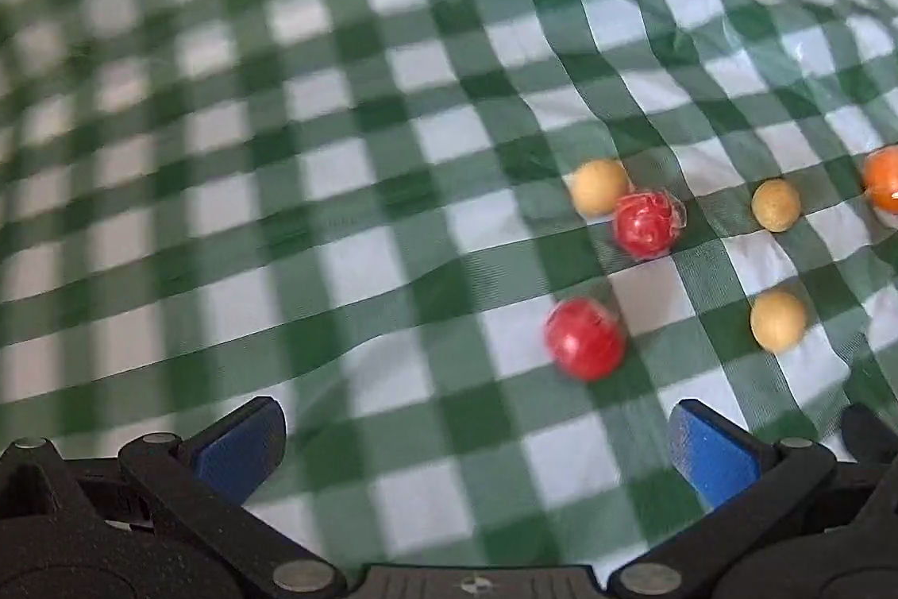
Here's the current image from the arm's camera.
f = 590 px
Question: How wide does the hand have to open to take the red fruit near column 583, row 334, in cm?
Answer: 2.9 cm

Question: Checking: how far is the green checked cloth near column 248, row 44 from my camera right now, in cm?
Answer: 32.1 cm

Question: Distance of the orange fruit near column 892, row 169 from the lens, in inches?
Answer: 10.5 in

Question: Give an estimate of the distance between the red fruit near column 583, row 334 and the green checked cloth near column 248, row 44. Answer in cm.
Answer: 25.9 cm

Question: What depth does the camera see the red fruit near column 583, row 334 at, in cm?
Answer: 22.6 cm

